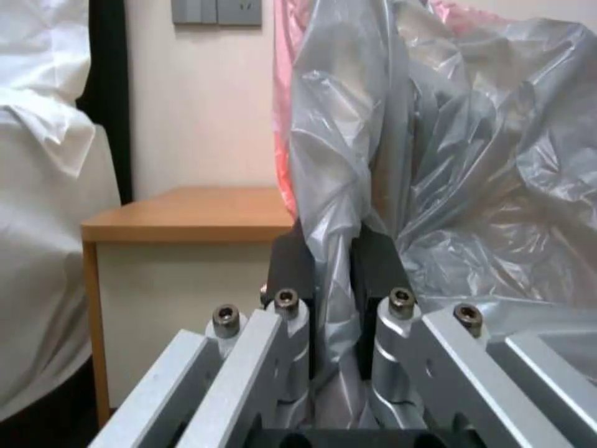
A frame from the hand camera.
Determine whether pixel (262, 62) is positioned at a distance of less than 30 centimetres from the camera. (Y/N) N
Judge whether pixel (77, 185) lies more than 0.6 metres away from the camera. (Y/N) N
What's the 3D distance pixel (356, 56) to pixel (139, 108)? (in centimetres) 61.1 centimetres
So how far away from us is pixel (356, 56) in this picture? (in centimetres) 11.8 centimetres
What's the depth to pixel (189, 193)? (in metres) 0.529 metres
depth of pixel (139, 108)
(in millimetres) 612 millimetres
